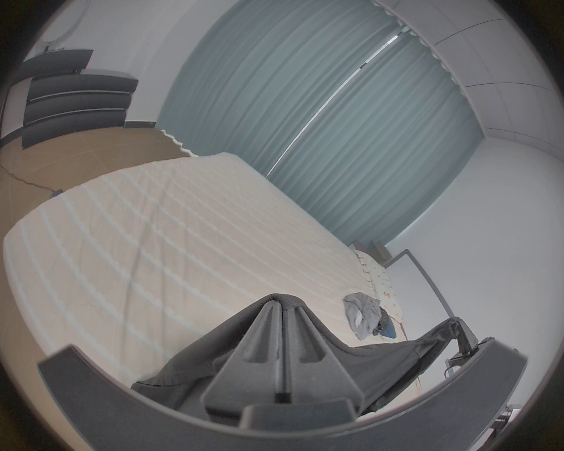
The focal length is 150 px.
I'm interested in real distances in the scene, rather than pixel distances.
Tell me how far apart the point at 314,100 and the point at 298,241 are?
4.304ft

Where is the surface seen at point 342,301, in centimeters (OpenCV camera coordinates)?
(31.8, 39.6, 70.2)

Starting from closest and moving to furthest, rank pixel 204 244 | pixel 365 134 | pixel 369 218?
pixel 204 244 → pixel 365 134 → pixel 369 218

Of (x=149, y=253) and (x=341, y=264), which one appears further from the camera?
(x=341, y=264)

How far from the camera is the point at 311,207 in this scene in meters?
1.665

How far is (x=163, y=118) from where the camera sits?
1371 mm

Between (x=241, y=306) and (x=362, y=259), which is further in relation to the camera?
(x=362, y=259)

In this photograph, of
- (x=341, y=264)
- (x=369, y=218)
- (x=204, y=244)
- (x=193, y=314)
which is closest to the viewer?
(x=193, y=314)

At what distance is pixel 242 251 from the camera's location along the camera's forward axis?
51.8 cm

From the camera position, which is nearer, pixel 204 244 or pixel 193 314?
pixel 193 314

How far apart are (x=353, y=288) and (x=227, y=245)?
32.70 inches

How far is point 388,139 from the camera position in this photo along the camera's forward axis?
1.201 meters

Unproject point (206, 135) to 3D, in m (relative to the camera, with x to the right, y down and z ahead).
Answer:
(-0.837, -0.998, 1.447)

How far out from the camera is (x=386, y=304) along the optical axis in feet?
3.057

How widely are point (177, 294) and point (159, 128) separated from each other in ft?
7.470

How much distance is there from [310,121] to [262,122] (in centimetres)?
46.7

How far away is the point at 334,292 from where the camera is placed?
0.711m

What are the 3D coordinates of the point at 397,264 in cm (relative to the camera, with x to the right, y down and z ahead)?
(126.6, 43.2, 138.8)

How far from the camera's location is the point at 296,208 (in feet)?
4.113

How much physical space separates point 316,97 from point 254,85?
616 millimetres

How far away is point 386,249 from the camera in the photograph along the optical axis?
1.666m

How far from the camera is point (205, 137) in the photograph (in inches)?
57.46

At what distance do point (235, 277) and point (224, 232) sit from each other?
0.175 meters
